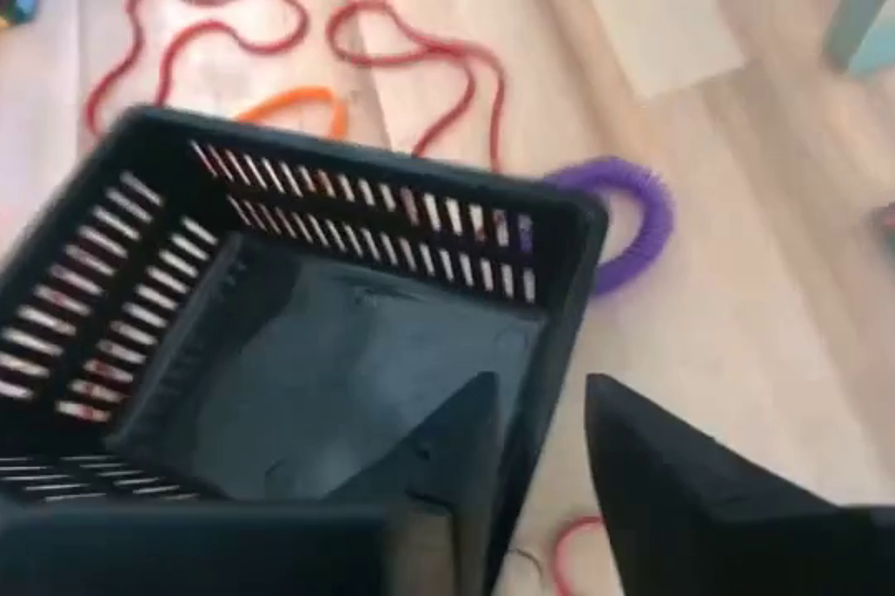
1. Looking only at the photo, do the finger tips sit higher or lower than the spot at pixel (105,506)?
Higher
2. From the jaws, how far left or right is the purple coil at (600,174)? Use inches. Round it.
1 in right
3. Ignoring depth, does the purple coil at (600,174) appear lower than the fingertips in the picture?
No
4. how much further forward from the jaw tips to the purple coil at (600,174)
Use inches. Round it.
Roughly 4 in
